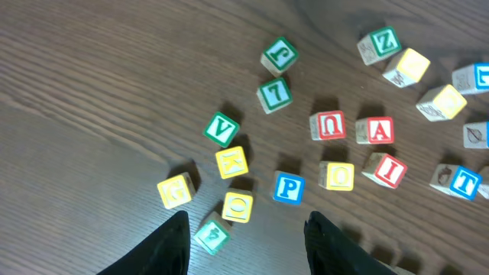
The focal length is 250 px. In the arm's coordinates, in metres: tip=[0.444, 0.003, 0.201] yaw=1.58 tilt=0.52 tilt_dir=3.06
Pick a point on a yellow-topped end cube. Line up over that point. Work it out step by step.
Yellow-topped end cube: pixel (238, 201)
Where the gripper would land: (236, 178)
Error right in the picture ≈ 0.003 m
Error up in the picture ≈ -0.025 m
Picture right, in the arm's axes = (cos(yaw), sin(yaw)) = (cos(1.58), sin(1.58)) = (-0.009, 1.000)
Picture up, in the arm's axes = (-sin(yaw), cos(yaw)) = (-1.000, -0.009)
Move = error right * picture right + error up * picture up = 0.003 * (-0.009, 1.000) + (-0.025) * (-1.000, -0.009) = (0.025, 0.003) m
Goal = tip + move = (0.444, 0.003) + (0.025, 0.003) = (0.469, 0.006) m
Length of the move = sqrt(0.025^2 + 0.003^2) = 0.025 m
Lined up before the move (within 0.02 m)? 0.025 >= 0.02, so no
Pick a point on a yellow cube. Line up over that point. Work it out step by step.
Yellow cube: pixel (230, 157)
Where the gripper would land: (236, 178)
Error right in the picture ≈ -0.007 m
Error up in the picture ≈ 0.022 m
Picture right, in the arm's axes = (cos(yaw), sin(yaw)) = (cos(1.58), sin(1.58)) = (-0.009, 1.000)
Picture up, in the arm's axes = (-sin(yaw), cos(yaw)) = (-1.000, -0.009)
Move = error right * picture right + error up * picture up = -0.007 * (-0.009, 1.000) + 0.022 * (-1.000, -0.009) = (-0.022, -0.007) m
Goal = tip + move = (0.444, 0.003) + (-0.022, -0.007) = (0.422, -0.004) m
Length of the move = sqrt((-0.022)^2 + (-0.007)^2) = 0.023 m
Lined up before the move (within 0.02 m)? 0.023 >= 0.02, so no
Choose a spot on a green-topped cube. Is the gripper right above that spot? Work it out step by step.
Green-topped cube: pixel (280, 54)
Where the gripper would land: (236, 178)
Error right in the picture ≈ 0.047 m
Error up in the picture ≈ 0.138 m
Picture right, in the arm's axes = (cos(yaw), sin(yaw)) = (cos(1.58), sin(1.58)) = (-0.009, 1.000)
Picture up, in the arm's axes = (-sin(yaw), cos(yaw)) = (-1.000, -0.009)
Move = error right * picture right + error up * picture up = 0.047 * (-0.009, 1.000) + 0.138 * (-1.000, -0.009) = (-0.138, 0.046) m
Goal = tip + move = (0.444, 0.003) + (-0.138, 0.046) = (0.306, 0.049) m
Length of the move = sqrt((-0.138)^2 + 0.046^2) = 0.145 m
Lined up (within 0.02 m)? 0.145 >= 0.02, so no
